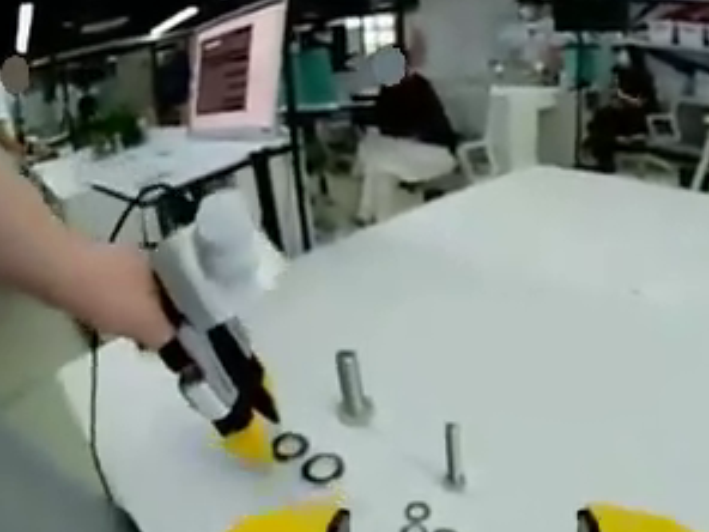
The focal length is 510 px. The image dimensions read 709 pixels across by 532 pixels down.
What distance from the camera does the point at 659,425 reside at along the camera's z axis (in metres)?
0.351

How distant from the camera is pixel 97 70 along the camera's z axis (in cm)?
482.3

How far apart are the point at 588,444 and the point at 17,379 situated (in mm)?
2372

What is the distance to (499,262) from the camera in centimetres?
69.5

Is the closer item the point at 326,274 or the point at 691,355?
the point at 691,355

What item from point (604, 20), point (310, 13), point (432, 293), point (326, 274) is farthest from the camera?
point (604, 20)

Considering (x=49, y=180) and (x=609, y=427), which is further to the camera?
(x=49, y=180)

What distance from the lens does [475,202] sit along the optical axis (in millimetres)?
985

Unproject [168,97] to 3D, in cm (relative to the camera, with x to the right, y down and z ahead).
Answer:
(-212.3, -186.3, 519.0)

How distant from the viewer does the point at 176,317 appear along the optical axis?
1.064ft

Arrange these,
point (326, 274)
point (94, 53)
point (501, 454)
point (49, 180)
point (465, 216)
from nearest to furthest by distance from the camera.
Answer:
1. point (501, 454)
2. point (326, 274)
3. point (465, 216)
4. point (49, 180)
5. point (94, 53)

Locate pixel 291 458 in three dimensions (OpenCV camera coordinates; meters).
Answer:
(-0.056, 0.155, 0.392)

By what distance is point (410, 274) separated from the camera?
697mm

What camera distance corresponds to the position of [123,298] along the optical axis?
306 mm

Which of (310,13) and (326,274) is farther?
(310,13)

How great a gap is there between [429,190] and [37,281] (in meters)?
2.538

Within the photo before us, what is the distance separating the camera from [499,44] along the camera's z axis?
5.394 metres

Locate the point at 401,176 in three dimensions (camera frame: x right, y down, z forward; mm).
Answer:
(239, -471, 2626)

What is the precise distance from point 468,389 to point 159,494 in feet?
0.951

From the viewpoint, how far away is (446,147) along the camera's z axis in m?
2.617

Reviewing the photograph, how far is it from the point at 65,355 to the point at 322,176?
2.120 metres

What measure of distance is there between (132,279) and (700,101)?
5.181 metres

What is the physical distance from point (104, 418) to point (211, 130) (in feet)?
2.046
